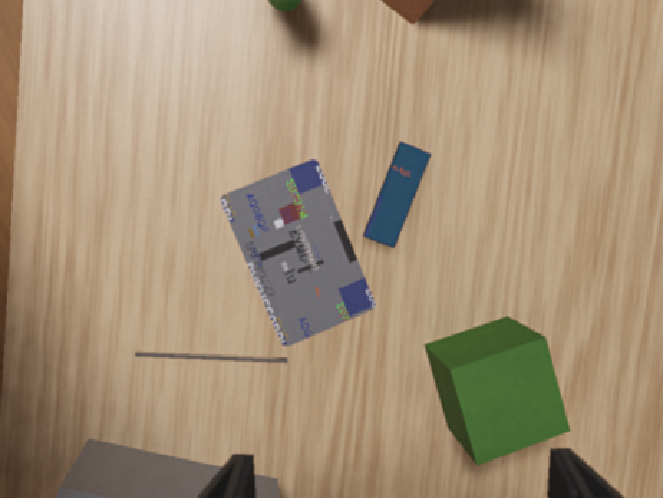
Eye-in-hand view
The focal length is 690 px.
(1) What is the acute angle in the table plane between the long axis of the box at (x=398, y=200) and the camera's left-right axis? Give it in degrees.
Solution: About 69°
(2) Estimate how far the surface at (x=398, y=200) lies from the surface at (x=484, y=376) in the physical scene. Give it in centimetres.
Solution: About 9.9 cm
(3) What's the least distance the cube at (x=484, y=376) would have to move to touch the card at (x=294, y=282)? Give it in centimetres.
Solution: About 3.5 cm
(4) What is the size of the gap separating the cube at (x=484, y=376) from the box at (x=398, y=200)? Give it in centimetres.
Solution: About 5.6 cm
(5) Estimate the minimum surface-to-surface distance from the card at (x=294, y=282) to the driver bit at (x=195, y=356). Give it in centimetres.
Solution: About 0.6 cm
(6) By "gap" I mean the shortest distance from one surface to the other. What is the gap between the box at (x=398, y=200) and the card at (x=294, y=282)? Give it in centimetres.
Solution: About 0.7 cm
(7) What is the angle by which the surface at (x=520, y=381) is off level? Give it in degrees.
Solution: About 0°
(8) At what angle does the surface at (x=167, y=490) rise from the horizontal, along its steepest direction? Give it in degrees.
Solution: About 90°
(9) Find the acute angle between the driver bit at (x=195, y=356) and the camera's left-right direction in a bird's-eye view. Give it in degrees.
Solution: About 5°
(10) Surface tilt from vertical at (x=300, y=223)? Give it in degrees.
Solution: About 90°
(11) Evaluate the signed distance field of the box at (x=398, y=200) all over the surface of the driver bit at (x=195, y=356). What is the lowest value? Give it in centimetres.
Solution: About 7.5 cm
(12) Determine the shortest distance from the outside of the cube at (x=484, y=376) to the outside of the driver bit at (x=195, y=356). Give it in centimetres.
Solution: About 7.4 cm
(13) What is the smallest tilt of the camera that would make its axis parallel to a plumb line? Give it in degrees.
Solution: About 9°
